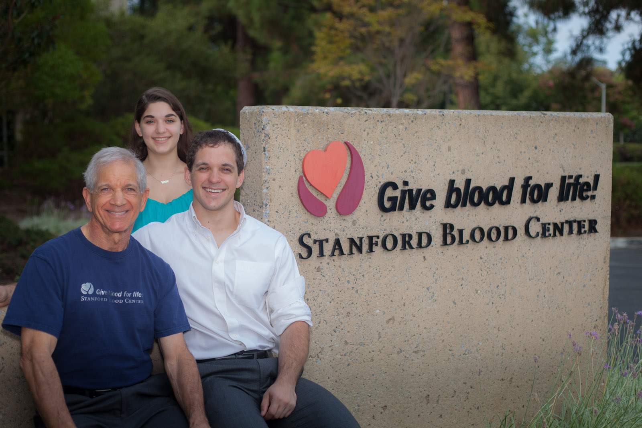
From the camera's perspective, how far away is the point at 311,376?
3.29m

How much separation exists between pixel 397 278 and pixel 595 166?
6.33 feet

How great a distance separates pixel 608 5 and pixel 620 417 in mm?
11803

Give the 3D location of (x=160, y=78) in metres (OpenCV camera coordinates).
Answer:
(-4.56, -3.86, 16.73)

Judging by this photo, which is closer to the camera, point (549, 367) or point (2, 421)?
point (2, 421)

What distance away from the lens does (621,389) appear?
3623 mm

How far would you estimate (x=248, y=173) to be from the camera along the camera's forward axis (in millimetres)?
3234

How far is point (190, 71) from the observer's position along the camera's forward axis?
65.0 feet

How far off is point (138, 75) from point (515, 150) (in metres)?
14.0

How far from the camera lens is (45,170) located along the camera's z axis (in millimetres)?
11875

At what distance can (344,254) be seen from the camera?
3.38 m

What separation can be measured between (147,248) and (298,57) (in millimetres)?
19855

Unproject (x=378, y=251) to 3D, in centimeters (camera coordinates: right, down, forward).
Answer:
(34, 22, 349)

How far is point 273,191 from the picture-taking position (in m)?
3.14

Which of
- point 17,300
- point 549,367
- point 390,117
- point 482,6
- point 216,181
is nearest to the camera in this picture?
point 17,300

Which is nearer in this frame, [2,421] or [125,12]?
[2,421]

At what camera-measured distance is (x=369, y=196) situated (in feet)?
11.3

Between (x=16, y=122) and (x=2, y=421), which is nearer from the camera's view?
(x=2, y=421)

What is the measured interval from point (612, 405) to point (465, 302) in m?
1.00

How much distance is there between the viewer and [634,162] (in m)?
32.5

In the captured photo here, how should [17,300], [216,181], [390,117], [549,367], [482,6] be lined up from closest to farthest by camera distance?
1. [17,300]
2. [216,181]
3. [390,117]
4. [549,367]
5. [482,6]

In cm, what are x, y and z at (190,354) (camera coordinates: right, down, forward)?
(-56, 60, 253)

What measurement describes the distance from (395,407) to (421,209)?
1.21 m
